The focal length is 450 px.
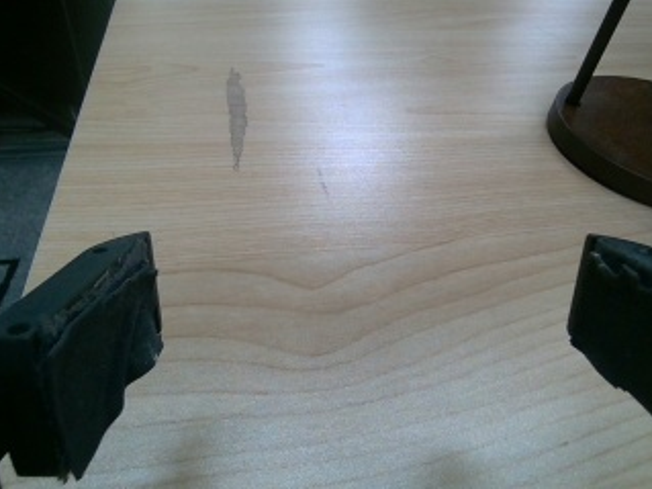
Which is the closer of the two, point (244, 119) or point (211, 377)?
point (211, 377)

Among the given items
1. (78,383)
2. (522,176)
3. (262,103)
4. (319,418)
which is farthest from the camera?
(262,103)

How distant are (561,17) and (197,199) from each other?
13.29 inches

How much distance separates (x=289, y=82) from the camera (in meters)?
0.246

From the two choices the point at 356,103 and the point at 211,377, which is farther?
the point at 356,103

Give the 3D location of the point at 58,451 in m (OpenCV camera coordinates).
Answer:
(-0.037, 0.029, 0.061)

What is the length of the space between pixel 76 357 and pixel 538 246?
161 millimetres

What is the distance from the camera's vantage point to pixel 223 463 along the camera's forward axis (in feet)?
0.362

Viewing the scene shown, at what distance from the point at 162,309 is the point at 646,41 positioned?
1.272 ft

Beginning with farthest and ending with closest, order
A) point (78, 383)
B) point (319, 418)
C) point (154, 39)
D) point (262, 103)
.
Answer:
point (154, 39)
point (262, 103)
point (319, 418)
point (78, 383)

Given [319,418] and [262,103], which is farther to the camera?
[262,103]

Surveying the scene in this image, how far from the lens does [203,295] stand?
14.5cm

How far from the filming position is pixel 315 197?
182mm

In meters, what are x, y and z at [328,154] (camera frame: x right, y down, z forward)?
(0.001, -0.041, 0.203)

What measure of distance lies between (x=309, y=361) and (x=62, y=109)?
1434mm

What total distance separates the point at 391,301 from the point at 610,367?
0.073 metres

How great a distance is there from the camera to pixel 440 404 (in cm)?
12.6

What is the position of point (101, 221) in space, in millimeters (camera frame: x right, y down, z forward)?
(-84, -8, 164)

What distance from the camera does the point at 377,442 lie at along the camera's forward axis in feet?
0.383

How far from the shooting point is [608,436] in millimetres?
123

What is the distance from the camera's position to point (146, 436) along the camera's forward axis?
0.371 ft

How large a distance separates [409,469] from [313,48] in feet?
0.814

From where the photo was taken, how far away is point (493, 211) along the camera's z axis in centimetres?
18.4
